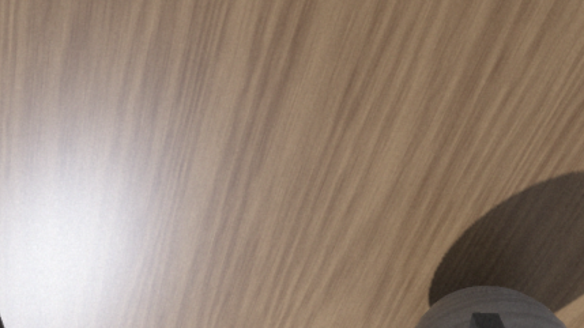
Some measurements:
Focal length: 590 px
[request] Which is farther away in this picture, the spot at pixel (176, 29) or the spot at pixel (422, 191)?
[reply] the spot at pixel (422, 191)
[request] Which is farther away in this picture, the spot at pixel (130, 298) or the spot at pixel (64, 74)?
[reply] the spot at pixel (130, 298)
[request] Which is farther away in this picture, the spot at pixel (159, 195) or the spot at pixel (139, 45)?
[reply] the spot at pixel (159, 195)
